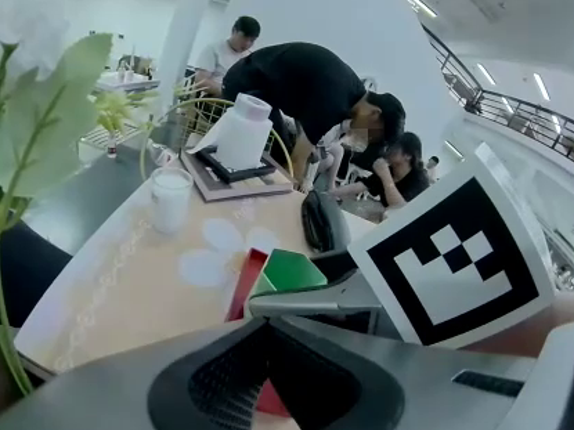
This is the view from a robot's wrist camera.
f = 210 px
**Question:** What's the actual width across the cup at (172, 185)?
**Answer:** 0.046m

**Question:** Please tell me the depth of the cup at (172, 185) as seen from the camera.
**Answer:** 0.250m

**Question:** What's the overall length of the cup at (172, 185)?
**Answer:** 0.090m

